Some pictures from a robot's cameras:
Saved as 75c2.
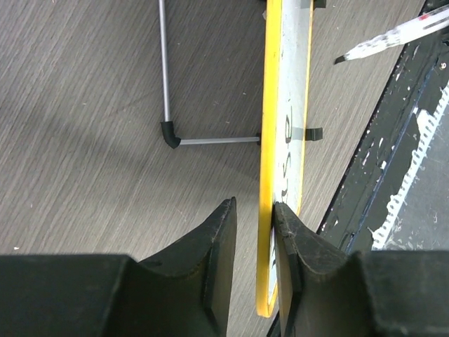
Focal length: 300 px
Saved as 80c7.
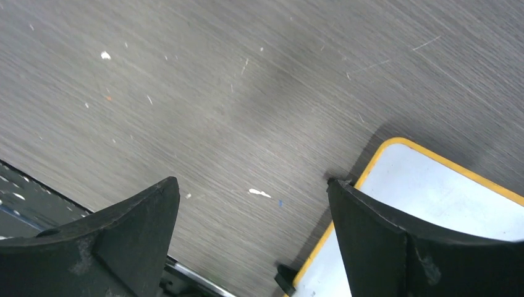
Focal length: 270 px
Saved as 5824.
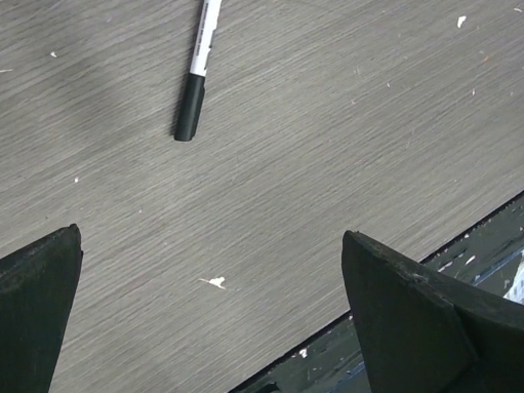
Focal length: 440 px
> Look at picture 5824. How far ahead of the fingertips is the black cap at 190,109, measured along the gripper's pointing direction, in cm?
12.9 centimeters
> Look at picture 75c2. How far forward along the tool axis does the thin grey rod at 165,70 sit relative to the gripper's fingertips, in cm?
16.2 centimeters
